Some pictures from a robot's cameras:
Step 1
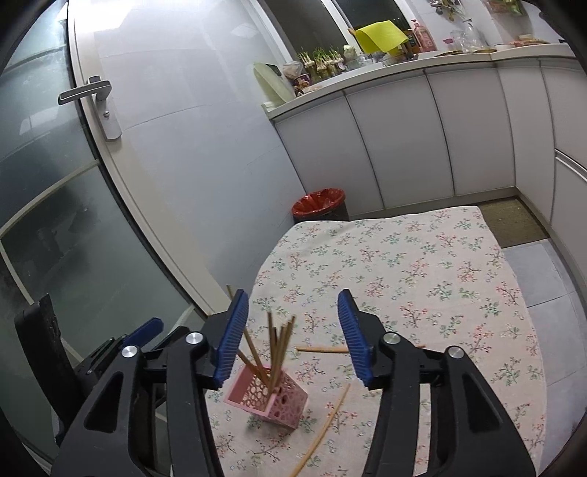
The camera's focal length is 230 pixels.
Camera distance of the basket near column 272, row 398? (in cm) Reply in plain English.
The camera is 22.7 centimetres from the basket near column 272, row 398.
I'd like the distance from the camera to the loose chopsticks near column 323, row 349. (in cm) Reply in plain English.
The loose chopsticks near column 323, row 349 sits about 36.7 centimetres away.
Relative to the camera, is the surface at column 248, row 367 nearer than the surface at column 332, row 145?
Yep.
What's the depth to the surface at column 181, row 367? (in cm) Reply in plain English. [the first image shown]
The surface at column 181, row 367 sits about 6.3 centimetres away.
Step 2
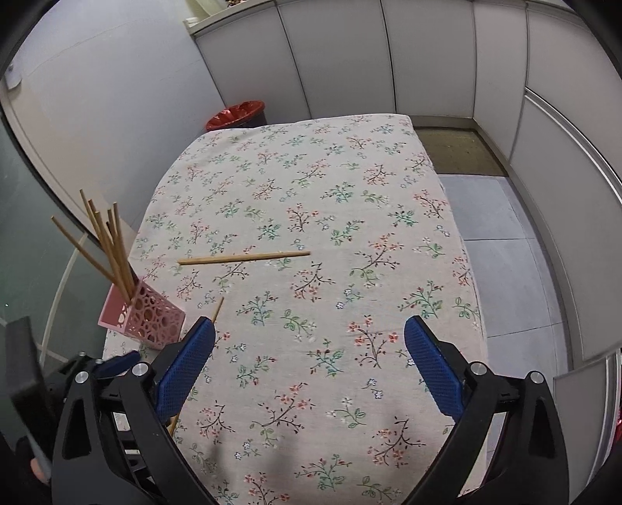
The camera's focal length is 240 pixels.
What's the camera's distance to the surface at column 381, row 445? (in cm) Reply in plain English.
Close to 16.4 centimetres.
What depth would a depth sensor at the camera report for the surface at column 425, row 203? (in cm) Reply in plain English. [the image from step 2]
About 31.4 centimetres.
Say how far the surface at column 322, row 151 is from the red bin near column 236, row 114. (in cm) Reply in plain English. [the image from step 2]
They're about 70.1 centimetres apart.
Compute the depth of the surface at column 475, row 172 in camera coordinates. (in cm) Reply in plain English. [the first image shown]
That's 79.4 centimetres.
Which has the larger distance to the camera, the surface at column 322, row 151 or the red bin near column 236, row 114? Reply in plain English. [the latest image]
I'd go with the red bin near column 236, row 114.
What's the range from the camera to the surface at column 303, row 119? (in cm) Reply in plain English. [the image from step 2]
I'd estimate 99.8 centimetres.
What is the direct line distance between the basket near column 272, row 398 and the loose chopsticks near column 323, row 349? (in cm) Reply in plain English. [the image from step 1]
Looks like 16.1 centimetres.
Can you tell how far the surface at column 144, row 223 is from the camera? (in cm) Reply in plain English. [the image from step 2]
I'd estimate 43.4 centimetres.
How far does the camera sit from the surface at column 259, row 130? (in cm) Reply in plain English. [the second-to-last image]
About 93.7 centimetres.
